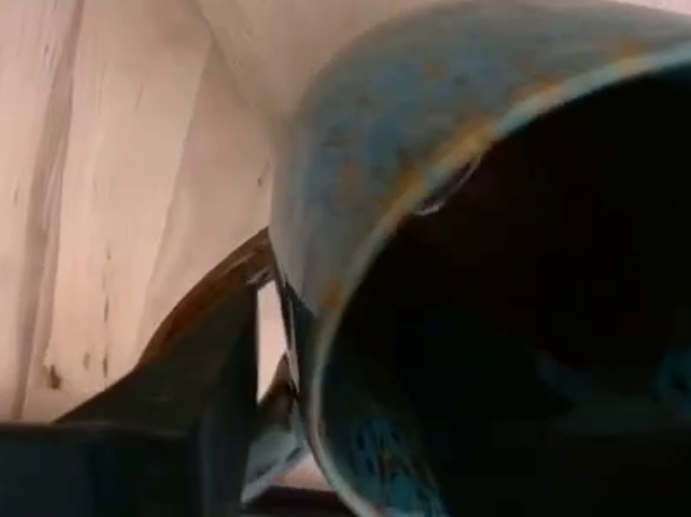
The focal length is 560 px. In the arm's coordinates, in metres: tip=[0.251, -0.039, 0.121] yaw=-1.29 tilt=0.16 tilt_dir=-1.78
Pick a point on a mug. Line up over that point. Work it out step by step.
Mug: at (630, 258)
Spot straight below the gripper: (265, 117)
Gap right in the image ≈ 0.077 m
Gap up in the image ≈ -0.006 m
Image right, in the arm's axes = (cos(yaw), sin(yaw)) = (cos(-1.29), sin(-1.29)) = (0.277, -0.961)
Image up, in the arm's axes = (-sin(yaw), cos(yaw)) = (0.961, 0.277)
Move = gap right × image right + gap up × image up = 0.077 × (0.277, -0.961) + (-0.006) × (0.961, 0.277) = (0.016, -0.076) m
New position = tip + move = (0.251, -0.039) + (0.016, -0.076) = (0.267, -0.115) m
Distance to move = √(0.016² + (-0.076)²) = 0.078 m
Already lined up (within 0.02 m)? 0.078 ≥ 0.02, so no
